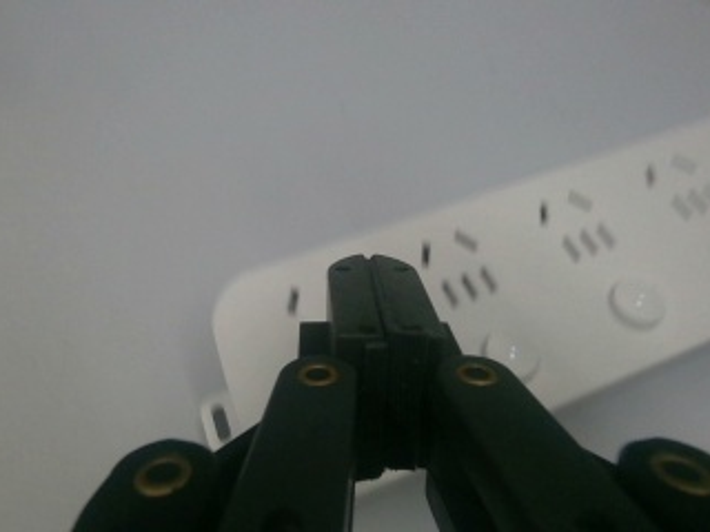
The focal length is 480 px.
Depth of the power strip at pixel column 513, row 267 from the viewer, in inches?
5.8
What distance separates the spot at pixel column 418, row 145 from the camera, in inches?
8.3
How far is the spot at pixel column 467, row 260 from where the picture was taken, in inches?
5.8
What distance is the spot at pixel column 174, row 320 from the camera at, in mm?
164
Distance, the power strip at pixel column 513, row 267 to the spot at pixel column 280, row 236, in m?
0.085
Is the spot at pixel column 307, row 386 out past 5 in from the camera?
no
